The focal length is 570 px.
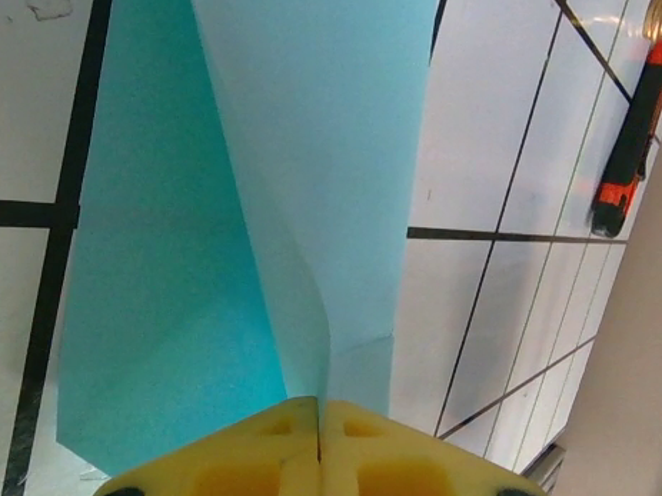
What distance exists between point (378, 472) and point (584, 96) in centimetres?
28.1

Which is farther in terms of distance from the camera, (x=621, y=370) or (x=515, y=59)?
(x=621, y=370)

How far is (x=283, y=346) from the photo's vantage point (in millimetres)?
147

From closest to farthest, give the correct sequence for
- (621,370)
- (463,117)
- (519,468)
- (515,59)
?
(463,117) < (515,59) < (519,468) < (621,370)

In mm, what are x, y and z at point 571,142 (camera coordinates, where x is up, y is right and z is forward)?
(57, 128, 306)

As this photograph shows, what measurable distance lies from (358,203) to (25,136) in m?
0.091

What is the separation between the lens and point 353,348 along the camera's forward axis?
0.583ft

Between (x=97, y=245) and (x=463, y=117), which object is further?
(x=463, y=117)

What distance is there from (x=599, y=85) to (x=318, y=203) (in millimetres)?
247

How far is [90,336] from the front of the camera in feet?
0.320

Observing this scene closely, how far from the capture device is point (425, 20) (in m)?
0.151

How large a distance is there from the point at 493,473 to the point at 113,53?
79 mm

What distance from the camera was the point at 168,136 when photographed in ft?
0.319

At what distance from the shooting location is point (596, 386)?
0.648 meters

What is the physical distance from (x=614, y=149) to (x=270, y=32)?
0.351 meters

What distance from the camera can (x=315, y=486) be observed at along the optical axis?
65mm

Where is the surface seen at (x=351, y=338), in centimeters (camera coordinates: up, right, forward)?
(-2.7, 0.6, 17.4)

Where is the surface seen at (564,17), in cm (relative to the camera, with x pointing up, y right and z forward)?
(9.8, 9.9, 24.0)

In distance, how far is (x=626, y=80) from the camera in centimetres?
36.7

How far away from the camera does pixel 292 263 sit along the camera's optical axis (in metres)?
0.139

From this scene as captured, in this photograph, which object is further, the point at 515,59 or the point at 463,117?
the point at 515,59

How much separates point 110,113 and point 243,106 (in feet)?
0.096

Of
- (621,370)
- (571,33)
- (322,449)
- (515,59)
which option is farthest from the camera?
(621,370)
